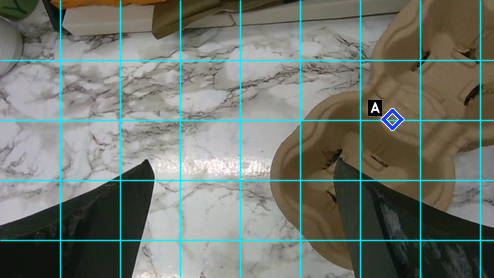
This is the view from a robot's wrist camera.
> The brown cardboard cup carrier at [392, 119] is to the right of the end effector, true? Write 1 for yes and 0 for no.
1
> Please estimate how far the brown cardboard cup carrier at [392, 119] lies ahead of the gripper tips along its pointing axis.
6.0 cm
